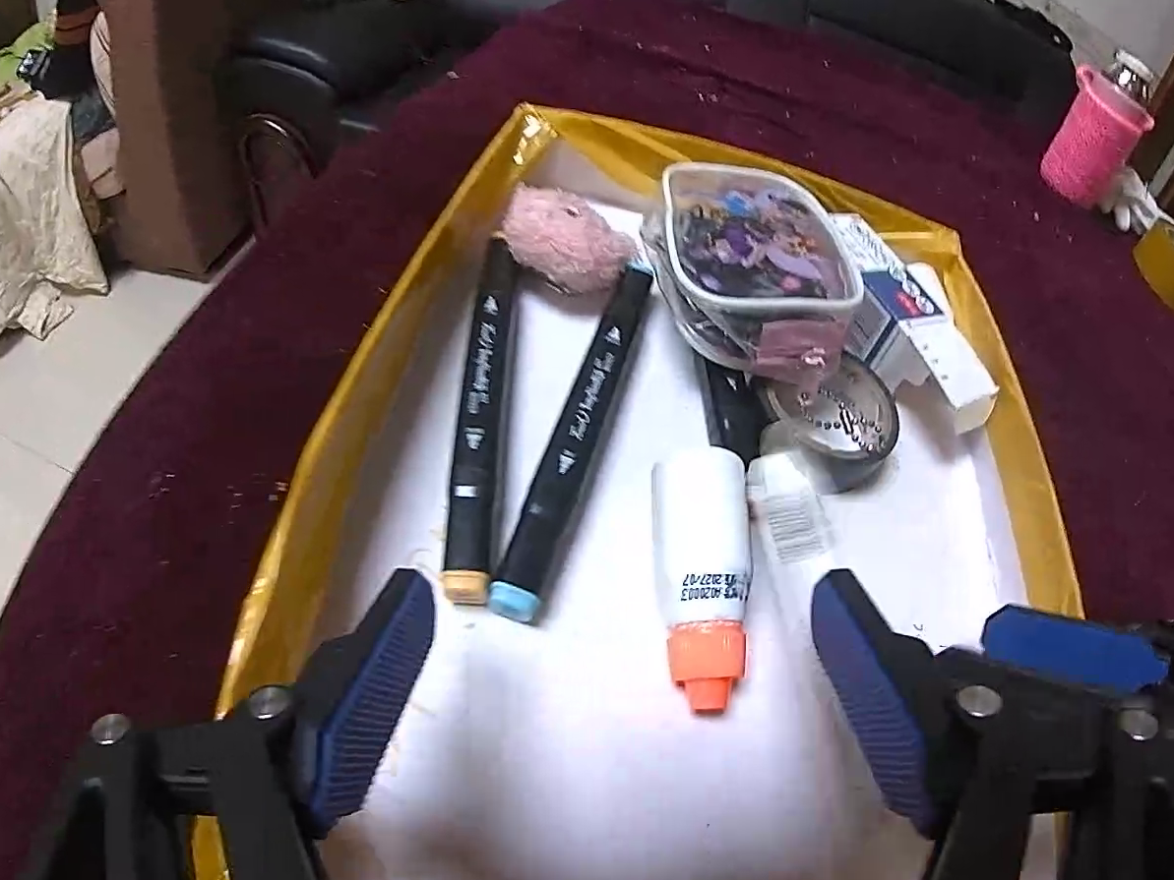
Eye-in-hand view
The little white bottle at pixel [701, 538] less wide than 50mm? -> yes
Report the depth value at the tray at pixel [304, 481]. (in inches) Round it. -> 5in or so.
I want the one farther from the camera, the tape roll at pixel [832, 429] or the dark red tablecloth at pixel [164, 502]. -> The tape roll is deeper.
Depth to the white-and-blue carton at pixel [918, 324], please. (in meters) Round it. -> Around 0.21m.
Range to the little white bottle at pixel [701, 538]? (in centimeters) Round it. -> 15cm from the camera.
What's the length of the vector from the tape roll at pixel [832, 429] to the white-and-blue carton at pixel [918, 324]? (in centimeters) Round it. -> Around 6cm, point to point.
